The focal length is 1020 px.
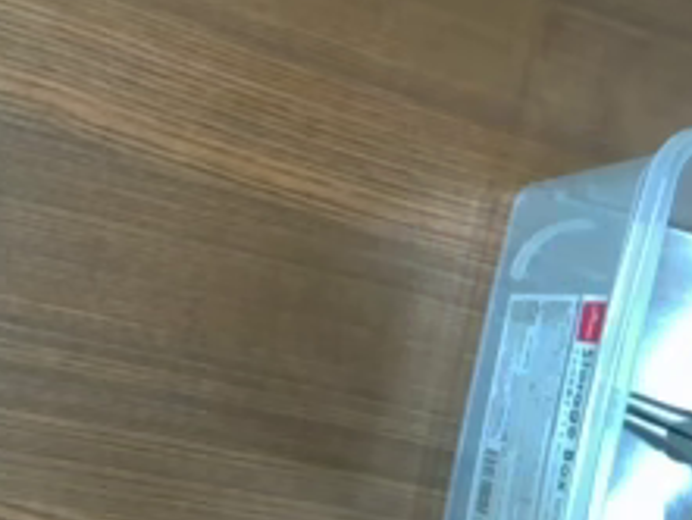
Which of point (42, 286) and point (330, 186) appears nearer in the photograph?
point (42, 286)

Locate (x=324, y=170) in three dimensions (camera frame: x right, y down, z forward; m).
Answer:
(-0.009, -0.031, 0.356)

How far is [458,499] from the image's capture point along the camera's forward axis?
357mm

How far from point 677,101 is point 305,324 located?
0.563ft

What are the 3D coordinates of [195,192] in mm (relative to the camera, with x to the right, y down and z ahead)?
(-51, -23, 339)

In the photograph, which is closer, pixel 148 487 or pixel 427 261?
pixel 148 487

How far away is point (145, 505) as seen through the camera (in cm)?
33.5

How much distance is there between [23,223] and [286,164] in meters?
0.092

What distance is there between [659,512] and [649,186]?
163 mm

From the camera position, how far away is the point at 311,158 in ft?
1.162

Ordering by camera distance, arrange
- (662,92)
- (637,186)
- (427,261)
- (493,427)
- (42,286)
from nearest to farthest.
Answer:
(637,186) < (42,286) < (493,427) < (427,261) < (662,92)

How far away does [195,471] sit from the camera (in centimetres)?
34.1

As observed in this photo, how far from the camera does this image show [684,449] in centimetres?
40.9

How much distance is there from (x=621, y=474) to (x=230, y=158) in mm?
189

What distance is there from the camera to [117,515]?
0.332 m

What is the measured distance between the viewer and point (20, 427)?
32.0 cm

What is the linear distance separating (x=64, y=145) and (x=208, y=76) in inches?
2.14

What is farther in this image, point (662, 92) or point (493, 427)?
point (662, 92)

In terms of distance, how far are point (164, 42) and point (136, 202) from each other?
0.180 feet

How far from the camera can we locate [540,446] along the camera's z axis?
0.311 m

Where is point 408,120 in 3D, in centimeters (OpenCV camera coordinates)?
(2.1, -5.0, 36.7)

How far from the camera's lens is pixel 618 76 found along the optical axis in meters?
0.397

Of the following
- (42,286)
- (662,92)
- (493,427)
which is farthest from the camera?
(662,92)
